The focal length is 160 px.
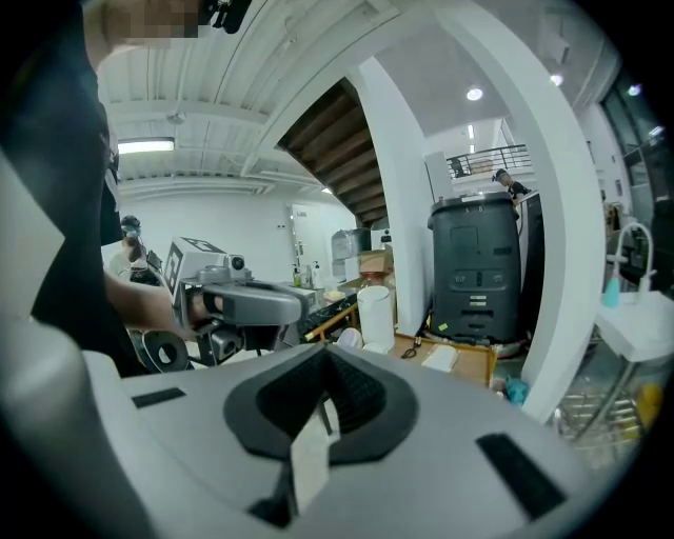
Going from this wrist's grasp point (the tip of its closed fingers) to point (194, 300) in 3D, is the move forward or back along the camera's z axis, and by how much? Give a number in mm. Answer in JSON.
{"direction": "forward", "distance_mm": 39}

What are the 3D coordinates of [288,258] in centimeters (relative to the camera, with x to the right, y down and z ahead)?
(-92.1, -23.4, 344.4)

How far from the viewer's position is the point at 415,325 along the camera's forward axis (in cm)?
106.9

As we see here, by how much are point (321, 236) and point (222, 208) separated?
232.4 centimetres

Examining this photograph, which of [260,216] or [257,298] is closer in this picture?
[257,298]

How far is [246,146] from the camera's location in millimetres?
1878

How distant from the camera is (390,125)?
934 mm

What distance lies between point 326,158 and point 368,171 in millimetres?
633

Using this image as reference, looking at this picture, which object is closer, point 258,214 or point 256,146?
point 256,146

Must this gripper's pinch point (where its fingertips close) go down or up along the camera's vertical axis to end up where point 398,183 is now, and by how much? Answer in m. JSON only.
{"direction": "up", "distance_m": 0.599}

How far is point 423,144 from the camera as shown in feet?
6.221

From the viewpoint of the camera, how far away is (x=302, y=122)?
1.575m

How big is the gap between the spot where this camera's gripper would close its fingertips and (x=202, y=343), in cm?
15.8

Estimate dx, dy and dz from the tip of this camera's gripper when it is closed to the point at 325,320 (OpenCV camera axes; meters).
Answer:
(-0.011, 0.193, 0.633)

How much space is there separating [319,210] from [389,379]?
425.4cm

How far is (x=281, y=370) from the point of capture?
7.5 cm

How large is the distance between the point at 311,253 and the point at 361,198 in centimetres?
179.2

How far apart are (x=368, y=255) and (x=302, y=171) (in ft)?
7.387

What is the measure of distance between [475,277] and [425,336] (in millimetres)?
557

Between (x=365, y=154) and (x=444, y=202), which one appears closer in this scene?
(x=444, y=202)

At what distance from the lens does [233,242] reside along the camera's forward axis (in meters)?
2.713

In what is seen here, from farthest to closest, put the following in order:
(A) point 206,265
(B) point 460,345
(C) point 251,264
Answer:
(C) point 251,264
(B) point 460,345
(A) point 206,265

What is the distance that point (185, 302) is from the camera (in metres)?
0.141

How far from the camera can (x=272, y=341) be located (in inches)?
6.72

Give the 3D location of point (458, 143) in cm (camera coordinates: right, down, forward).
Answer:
(376.0, -366.5, 315.6)

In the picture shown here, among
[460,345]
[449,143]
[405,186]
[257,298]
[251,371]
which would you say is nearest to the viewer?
[251,371]

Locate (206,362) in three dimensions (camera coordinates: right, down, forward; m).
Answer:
(-0.152, 0.116, 0.151)
